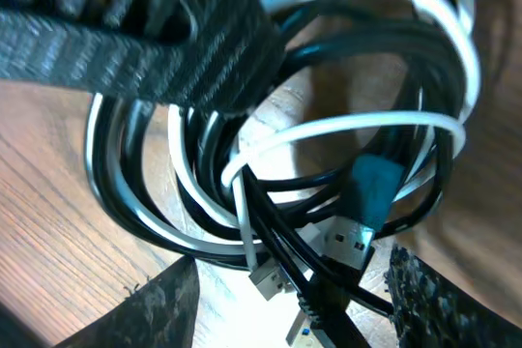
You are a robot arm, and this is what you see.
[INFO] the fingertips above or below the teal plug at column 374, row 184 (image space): below
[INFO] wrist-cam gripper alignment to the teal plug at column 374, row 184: 2.6 cm to the right, then 3.0 cm up
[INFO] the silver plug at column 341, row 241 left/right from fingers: 1.7 cm to the right
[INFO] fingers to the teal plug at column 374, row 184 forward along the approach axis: 1.1 cm
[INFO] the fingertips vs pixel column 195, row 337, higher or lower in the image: higher
